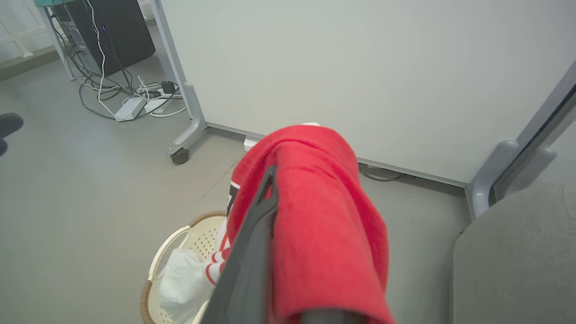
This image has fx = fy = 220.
Give me the direct distance from the spot at [98, 208] to the spot at [85, 77]. In inches, please. Answer in a sentence. Answer: The distance is about 53.7 inches.
Give me the direct distance from the spot at [447, 292] to the spot at [73, 301]. In inches, please. Answer in a sentence. Answer: The distance is about 34.3 inches.
Give me the direct distance from the spot at [69, 43] to the spot at [411, 263]. In inches, please. Answer in a sentence. Answer: The distance is about 86.7 inches.
the depth at the spot at [98, 208]? In inches, please. Tell me briefly. Answer: Depth: 26.9 inches.
Could you estimate how far the spot at [411, 263] is from the camera? In inches, please. Tell me briefly. Answer: Maybe 20.8 inches.
